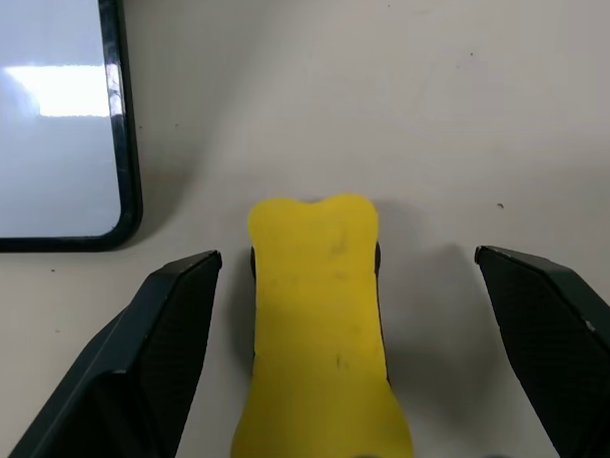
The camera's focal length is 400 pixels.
Given the spot at 352,376 and the spot at 170,162, return the one closer to the camera. Answer: the spot at 352,376
distance from camera to the eraser @ 322,319? Answer: about 8.9 centimetres
For this image, determine the depth of the spot at 240,129. Answer: about 11.4 centimetres
Checking: how far is the spot at 170,162 from the eraser @ 322,319? Answer: about 6.1 centimetres
From where this photo was taken, how far away is the spot at 109,208? Answer: about 10.2 centimetres
Work out how far the spot at 318,295 is from the camera's viewpoint. Answer: about 9.4 centimetres
Depth reading at the spot at 335,220? Answer: about 10.1 centimetres
How far does the camera sit from the spot at 469,276? Answer: about 10.9 centimetres
